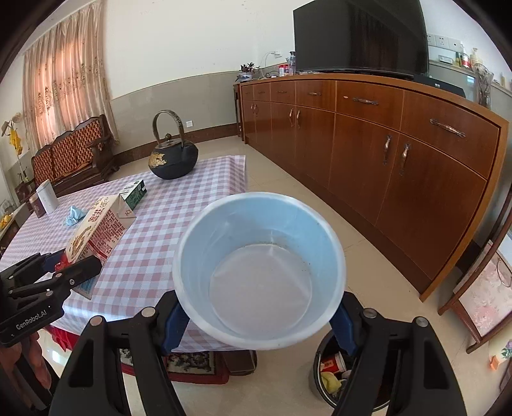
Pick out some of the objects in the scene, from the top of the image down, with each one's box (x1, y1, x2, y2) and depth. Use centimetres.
brown wooden cabinet: [242, 100, 257, 147]; 202.1 cm
brown wooden cabinet: [268, 103, 296, 170]; 147.2 cm
brown wooden cabinet: [295, 106, 334, 188]; 100.3 cm
black teapot: [148, 110, 198, 180]; 44.6 cm
brown wooden cabinet: [329, 114, 399, 225]; 74.1 cm
green white box: [120, 180, 147, 211]; 39.3 cm

